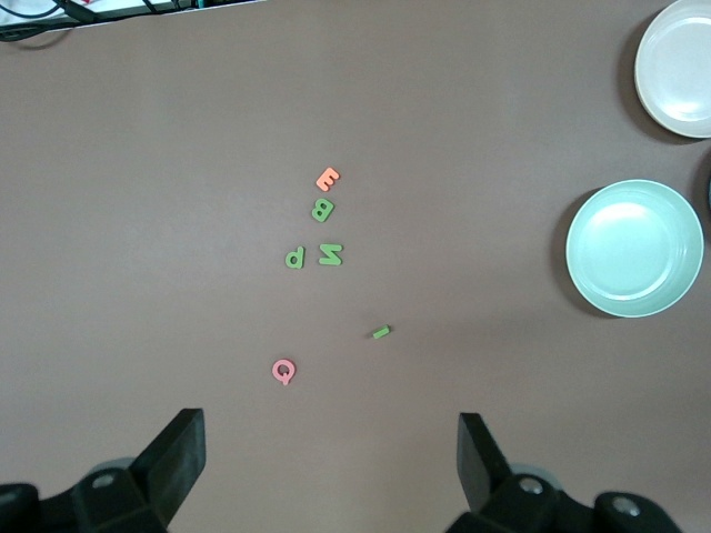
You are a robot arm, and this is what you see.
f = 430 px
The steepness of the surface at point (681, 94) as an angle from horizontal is 0°.
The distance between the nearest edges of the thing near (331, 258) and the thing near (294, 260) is 23 mm.
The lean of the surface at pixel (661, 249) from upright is 87°.
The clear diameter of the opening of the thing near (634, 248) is 184 mm.
